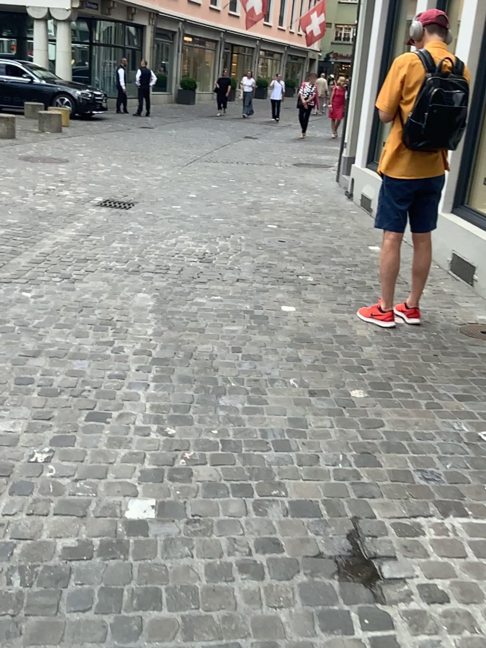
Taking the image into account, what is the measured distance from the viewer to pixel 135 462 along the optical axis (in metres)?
2.56

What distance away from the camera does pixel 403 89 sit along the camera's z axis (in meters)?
3.76

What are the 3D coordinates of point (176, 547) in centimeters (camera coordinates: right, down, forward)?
(-20, 65, 213)

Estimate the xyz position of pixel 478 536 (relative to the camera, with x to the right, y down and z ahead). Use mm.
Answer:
(725, 658, 2279)

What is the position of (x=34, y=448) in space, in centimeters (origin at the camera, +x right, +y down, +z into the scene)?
(-76, 45, 260)

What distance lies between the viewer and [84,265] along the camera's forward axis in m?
4.95

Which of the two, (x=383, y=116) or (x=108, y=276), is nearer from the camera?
(x=383, y=116)

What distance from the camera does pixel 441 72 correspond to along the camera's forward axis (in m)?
3.73

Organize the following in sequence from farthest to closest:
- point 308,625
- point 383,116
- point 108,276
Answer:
point 108,276 > point 383,116 > point 308,625

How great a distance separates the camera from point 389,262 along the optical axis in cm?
412

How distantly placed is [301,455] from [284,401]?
0.47m

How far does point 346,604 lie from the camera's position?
194 centimetres

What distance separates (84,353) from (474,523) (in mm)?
1952

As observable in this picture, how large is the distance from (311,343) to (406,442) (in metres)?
1.10

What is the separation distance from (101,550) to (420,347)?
91.9 inches

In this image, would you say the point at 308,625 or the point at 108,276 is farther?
the point at 108,276

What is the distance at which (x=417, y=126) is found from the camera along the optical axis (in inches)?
149

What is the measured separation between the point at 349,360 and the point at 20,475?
1801 millimetres

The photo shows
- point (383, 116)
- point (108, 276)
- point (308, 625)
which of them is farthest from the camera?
point (108, 276)

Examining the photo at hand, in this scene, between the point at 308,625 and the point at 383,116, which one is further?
the point at 383,116

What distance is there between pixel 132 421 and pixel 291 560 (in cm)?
99

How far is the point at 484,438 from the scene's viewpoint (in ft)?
9.61

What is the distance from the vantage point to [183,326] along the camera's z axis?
3970 mm
